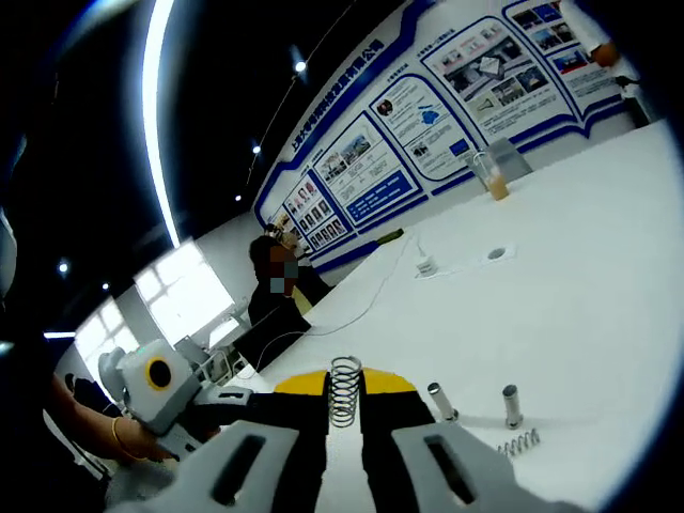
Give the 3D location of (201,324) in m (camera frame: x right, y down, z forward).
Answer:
(-2.890, 1.202, 3.711)

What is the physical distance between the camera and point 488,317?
260 millimetres

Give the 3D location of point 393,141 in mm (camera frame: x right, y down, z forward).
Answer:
(496, -1274, 2051)

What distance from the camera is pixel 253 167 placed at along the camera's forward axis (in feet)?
12.434

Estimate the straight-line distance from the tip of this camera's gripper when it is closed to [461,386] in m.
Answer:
0.159

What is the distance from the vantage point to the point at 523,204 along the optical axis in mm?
467

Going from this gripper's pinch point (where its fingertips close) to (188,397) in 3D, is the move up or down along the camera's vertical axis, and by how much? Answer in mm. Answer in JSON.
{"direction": "down", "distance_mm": 55}

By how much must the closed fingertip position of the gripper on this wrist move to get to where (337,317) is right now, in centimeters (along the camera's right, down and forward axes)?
(-2.9, 9.1, 50.2)

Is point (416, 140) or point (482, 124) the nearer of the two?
point (482, 124)

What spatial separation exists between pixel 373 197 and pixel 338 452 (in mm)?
2693

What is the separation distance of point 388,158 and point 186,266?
4.231 meters

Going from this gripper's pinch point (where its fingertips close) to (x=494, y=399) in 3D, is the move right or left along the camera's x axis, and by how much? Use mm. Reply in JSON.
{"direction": "right", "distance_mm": 140}

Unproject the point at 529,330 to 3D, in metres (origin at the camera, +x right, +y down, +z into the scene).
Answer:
(0.214, 0.078, 0.189)

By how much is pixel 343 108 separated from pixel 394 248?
6.823 ft

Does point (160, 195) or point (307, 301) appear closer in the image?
point (307, 301)

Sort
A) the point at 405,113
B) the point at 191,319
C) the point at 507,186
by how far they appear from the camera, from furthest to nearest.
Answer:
the point at 191,319, the point at 405,113, the point at 507,186

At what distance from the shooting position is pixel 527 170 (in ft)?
3.516

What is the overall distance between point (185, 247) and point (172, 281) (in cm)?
77.7

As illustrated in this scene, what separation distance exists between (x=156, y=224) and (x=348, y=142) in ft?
11.659

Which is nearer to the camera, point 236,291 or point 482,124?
point 482,124

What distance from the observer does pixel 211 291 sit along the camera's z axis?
3.996 metres

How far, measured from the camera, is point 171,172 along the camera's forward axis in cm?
230.6

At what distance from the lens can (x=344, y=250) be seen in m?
3.595

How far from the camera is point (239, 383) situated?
57.0 centimetres

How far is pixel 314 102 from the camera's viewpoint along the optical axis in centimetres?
225.7

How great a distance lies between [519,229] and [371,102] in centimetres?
220.8

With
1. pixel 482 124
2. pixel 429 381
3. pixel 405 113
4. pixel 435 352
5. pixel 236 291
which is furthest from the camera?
pixel 236 291
